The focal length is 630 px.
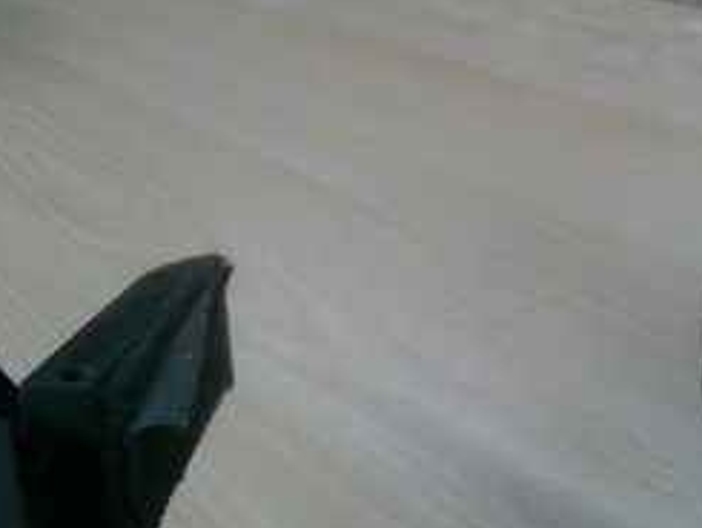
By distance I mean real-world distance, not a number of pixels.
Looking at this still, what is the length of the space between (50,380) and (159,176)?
18.7 cm

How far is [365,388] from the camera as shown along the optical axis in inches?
6.59

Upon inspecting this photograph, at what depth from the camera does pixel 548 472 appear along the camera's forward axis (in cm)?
14.3

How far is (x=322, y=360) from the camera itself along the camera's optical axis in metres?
0.176

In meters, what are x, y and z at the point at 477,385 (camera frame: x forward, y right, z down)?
(0.160, 0.033, 0.031)

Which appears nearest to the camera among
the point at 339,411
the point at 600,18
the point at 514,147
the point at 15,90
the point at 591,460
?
the point at 591,460

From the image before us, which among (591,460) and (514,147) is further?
(514,147)

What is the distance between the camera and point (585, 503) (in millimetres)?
136

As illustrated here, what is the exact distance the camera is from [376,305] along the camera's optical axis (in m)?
0.183

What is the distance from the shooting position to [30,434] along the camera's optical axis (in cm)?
6.8

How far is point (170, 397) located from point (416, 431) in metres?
0.089

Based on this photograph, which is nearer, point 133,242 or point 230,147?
point 133,242

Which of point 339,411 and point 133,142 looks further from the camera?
point 133,142

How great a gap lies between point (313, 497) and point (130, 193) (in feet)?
0.462

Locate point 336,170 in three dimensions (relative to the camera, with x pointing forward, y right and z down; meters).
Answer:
(0.223, -0.005, -0.033)

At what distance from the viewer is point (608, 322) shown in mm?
161

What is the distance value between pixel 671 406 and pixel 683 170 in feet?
0.267

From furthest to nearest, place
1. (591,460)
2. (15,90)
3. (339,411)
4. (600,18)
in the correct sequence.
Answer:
(15,90) → (600,18) → (339,411) → (591,460)

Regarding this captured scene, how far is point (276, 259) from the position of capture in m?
0.203

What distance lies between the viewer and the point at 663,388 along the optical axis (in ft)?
0.483

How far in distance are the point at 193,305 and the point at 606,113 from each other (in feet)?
0.576

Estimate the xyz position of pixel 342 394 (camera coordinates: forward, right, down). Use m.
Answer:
(0.168, -0.002, 0.035)

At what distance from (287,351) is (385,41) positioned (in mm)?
153
